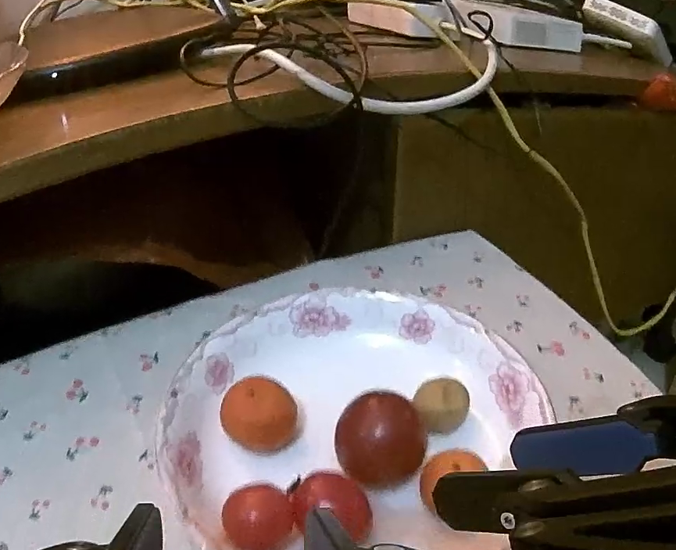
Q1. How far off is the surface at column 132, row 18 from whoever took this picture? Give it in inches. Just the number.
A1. 17.2

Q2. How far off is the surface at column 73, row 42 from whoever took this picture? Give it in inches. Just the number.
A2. 15.5

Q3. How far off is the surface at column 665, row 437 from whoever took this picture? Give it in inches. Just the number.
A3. 6.2

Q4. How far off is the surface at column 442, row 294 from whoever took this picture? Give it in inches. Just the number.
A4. 14.9

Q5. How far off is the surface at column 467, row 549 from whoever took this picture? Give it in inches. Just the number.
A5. 8.7

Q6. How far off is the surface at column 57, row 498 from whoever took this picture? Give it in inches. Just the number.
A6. 9.6

